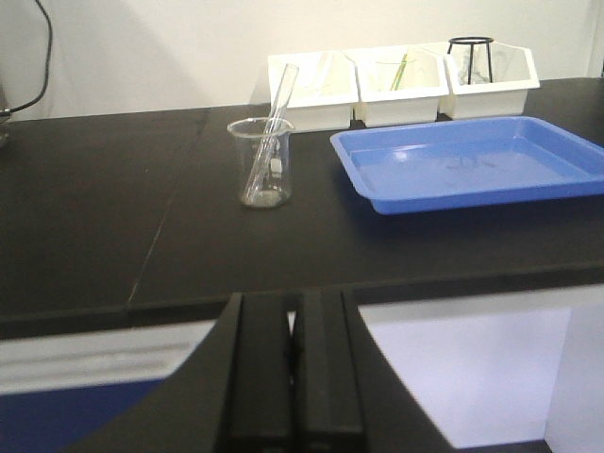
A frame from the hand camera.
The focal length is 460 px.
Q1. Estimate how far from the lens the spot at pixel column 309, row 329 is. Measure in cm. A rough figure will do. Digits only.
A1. 10

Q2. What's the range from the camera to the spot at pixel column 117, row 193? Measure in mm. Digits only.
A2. 647

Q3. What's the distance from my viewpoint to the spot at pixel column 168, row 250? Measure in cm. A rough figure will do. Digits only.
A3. 50

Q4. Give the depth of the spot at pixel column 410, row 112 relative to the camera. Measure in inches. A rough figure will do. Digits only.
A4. 33

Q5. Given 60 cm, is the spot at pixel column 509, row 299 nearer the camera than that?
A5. yes

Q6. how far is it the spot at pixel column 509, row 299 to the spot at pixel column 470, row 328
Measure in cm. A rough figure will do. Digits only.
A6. 53

